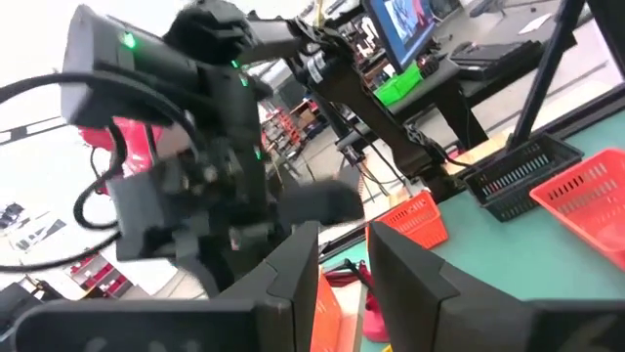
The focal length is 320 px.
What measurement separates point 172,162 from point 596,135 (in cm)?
64.1

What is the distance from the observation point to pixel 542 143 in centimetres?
52.6

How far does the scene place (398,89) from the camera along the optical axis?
1024 mm

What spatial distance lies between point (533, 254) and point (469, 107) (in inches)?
25.02

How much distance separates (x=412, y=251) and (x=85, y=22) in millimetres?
214

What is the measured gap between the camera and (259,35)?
0.32m

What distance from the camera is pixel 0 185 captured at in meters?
2.85

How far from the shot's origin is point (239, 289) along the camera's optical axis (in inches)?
2.40

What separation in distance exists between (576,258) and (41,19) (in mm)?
3911

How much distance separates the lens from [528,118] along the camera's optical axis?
56.4 cm

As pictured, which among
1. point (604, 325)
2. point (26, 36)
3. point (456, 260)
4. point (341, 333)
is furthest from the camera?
point (26, 36)

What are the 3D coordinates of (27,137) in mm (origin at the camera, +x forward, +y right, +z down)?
(2665, -2447, -358)

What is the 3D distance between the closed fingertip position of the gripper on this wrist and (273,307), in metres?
0.07

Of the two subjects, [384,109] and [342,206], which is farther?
[384,109]

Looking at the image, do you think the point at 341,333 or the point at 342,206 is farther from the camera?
the point at 341,333

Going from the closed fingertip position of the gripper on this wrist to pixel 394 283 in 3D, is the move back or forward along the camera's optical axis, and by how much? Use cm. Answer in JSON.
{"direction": "back", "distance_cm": 2.9}

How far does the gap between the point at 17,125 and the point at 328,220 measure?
3.48 m

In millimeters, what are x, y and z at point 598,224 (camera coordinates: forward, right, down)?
(389, 351, 56)

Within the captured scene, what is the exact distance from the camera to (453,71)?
94.9 centimetres

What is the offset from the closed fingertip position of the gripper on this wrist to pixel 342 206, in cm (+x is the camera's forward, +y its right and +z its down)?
(8.0, 0.6, -0.3)

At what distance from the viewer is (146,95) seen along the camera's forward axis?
0.639 feet

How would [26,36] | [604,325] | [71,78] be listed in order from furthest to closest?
[26,36], [71,78], [604,325]

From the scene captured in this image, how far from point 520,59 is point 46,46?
3.83 metres

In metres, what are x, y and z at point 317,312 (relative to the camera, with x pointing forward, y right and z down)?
(0.321, 0.003, 0.135)

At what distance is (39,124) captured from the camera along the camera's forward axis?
2675mm

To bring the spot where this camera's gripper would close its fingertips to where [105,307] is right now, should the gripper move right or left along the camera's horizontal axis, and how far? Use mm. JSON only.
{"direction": "left", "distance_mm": 33}

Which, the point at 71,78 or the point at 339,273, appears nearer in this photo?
the point at 71,78
